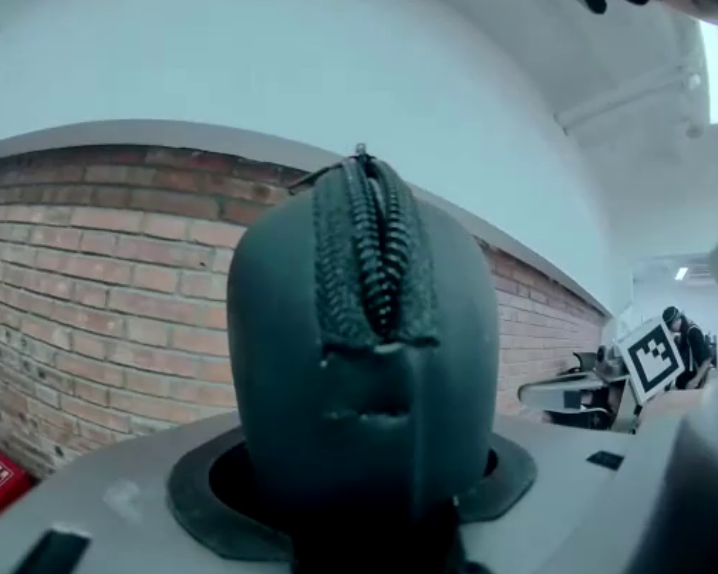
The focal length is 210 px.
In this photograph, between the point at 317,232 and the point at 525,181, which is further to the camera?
the point at 525,181

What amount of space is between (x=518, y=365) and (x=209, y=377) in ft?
3.744

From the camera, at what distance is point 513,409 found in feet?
2.642

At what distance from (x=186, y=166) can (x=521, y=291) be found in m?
1.252

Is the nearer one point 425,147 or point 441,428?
point 441,428

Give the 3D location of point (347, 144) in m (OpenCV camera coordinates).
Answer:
(-0.021, -0.287, 0.390)

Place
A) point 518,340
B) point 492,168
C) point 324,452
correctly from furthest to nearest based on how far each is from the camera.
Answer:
point 518,340 → point 492,168 → point 324,452

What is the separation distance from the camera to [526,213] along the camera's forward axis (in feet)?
2.131

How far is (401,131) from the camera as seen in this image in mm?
446

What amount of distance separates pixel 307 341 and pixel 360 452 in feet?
0.138

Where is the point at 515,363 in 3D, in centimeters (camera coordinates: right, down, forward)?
(69.5, 32.9, 80.7)

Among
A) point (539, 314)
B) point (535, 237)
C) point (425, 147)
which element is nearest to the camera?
point (425, 147)

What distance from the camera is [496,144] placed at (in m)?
0.616

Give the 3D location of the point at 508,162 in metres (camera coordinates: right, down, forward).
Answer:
(0.535, -0.450, 0.633)

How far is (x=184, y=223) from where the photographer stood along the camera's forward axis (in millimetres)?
387

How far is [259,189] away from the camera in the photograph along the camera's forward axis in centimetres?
45.6

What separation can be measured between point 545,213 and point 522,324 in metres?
0.491

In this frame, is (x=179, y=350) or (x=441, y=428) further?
(x=179, y=350)

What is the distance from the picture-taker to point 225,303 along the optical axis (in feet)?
1.364

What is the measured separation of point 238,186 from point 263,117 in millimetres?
173

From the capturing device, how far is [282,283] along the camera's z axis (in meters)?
0.073

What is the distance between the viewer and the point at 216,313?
0.407m

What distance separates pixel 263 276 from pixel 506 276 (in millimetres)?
972
